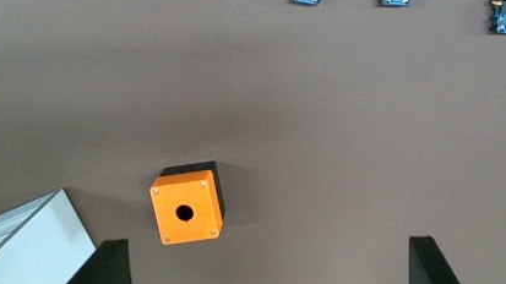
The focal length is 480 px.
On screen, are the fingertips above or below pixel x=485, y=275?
Above.
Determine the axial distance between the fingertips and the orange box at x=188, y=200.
About 40.3cm.
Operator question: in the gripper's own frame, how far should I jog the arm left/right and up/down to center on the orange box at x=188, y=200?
Left 12.3cm / down 14.2cm.
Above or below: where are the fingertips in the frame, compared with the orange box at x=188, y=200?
Below.
